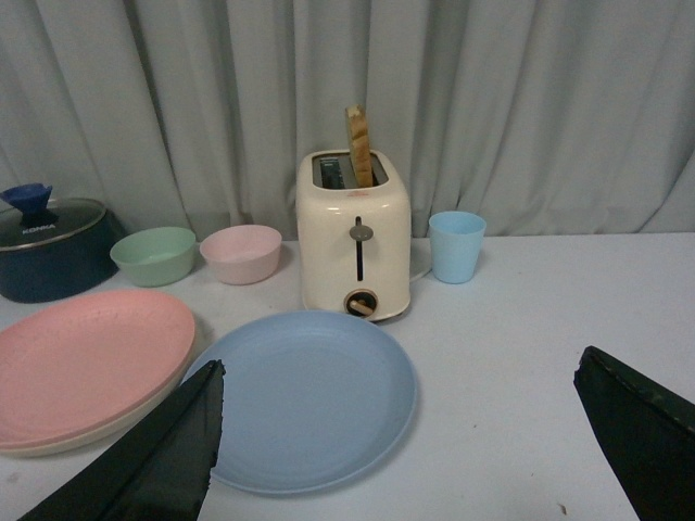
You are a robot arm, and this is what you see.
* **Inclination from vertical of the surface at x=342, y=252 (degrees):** 2°
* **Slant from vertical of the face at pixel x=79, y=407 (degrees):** 89°
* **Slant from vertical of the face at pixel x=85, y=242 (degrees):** 1°
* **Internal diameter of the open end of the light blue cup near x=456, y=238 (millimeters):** 67 mm
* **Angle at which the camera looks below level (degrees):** 30°
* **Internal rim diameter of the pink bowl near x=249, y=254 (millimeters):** 105 mm
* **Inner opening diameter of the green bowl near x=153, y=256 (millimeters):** 105 mm
